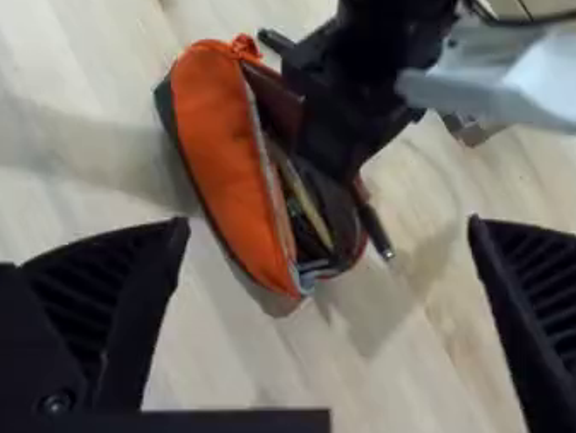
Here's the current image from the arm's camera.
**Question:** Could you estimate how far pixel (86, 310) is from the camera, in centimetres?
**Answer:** ~14.0 cm.

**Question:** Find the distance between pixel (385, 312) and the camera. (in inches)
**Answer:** ~22.4 in.

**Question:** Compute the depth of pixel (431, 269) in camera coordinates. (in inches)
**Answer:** ~23.6 in.

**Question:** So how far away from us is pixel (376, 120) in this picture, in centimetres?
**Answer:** ~30.7 cm.

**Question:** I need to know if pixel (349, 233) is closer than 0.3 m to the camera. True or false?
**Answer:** False.

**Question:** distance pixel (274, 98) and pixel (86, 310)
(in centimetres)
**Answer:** ~37.5 cm.

